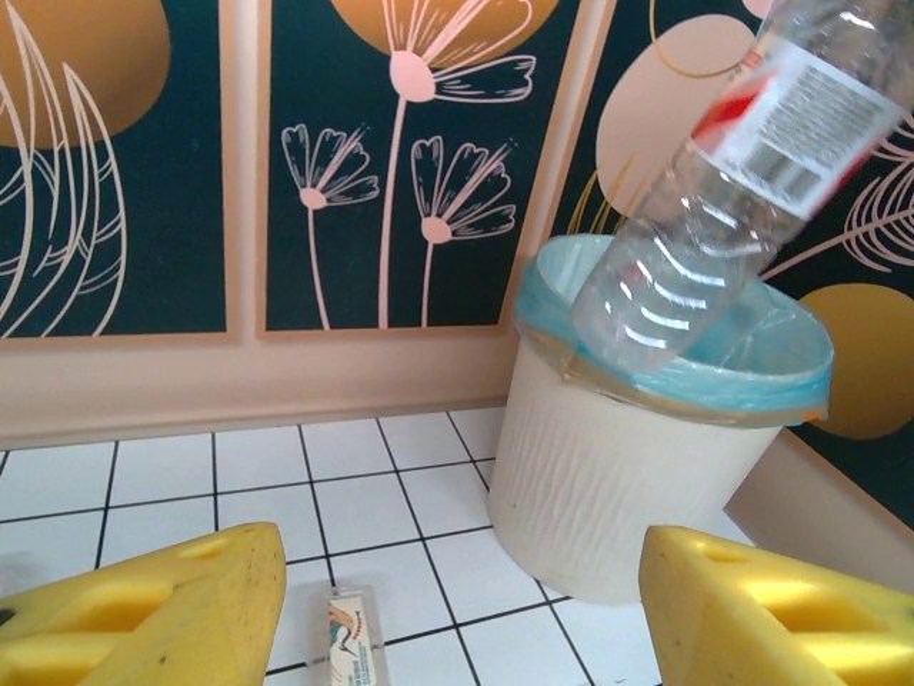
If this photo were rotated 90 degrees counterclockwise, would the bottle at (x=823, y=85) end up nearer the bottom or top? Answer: Top.
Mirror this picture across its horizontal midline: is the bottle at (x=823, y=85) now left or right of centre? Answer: Right.
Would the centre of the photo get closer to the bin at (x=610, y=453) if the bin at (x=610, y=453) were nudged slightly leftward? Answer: Yes.
